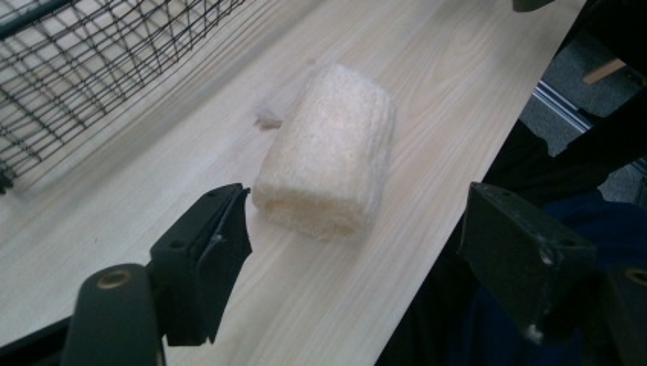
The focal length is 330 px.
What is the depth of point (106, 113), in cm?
19.4
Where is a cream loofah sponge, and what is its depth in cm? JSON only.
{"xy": [322, 176], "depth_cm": 14.6}
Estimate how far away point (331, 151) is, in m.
0.15
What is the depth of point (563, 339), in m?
0.07
